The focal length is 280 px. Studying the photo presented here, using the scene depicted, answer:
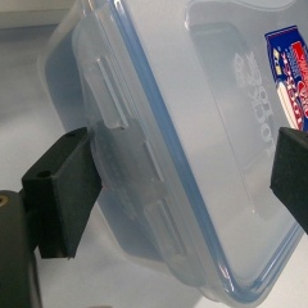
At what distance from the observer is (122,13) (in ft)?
0.249

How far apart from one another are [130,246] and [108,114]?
3.03 inches

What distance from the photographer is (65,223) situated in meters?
0.077

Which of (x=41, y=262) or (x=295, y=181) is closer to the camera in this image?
(x=295, y=181)

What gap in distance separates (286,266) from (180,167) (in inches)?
6.78

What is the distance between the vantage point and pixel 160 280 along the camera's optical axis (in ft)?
0.473

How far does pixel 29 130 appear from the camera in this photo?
13.3 cm

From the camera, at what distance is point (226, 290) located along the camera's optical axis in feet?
0.293

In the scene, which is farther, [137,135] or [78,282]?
[78,282]

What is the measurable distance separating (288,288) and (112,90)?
196 millimetres

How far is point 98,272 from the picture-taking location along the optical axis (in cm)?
12.9

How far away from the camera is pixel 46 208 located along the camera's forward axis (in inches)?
2.99

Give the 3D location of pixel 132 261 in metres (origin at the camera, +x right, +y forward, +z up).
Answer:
(-0.010, 0.139, -0.053)

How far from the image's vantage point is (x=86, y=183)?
0.094 m

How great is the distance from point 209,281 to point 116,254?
0.058 meters

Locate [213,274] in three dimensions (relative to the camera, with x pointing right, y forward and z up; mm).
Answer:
(19, 89, -39)
